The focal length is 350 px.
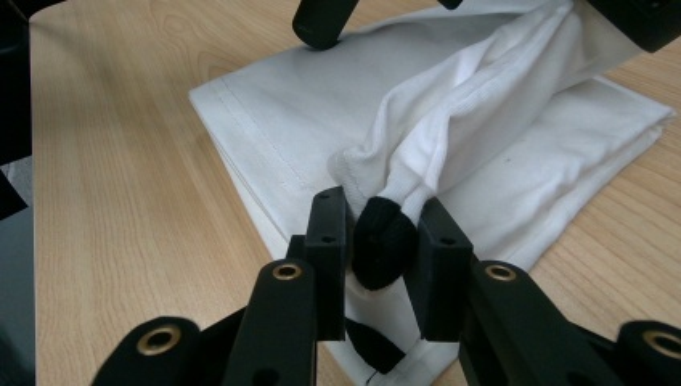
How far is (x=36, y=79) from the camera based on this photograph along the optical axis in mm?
285

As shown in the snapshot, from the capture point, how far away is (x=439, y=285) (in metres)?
0.072

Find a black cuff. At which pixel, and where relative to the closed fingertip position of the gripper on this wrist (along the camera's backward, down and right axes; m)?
(383, 242), offset (0.030, 0.005, 0.001)

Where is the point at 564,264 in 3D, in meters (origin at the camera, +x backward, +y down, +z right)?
(-0.128, 0.027, 0.083)

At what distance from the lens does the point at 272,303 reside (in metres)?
0.059

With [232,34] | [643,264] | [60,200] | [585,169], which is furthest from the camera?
[232,34]

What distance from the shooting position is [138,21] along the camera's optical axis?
33.5cm

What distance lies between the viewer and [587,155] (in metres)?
0.154

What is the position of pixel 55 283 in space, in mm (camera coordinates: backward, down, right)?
(-154, 41, -126)

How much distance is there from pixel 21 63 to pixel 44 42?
0.028 m

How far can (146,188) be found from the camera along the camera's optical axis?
18.4 centimetres

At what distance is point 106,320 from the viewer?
0.139 m

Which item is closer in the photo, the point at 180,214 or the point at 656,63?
the point at 180,214

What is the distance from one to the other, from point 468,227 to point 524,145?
0.065 meters

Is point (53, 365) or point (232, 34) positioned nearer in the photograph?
point (53, 365)

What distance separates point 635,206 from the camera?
140mm

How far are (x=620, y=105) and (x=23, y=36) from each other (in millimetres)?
490

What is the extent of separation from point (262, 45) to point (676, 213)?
0.864ft
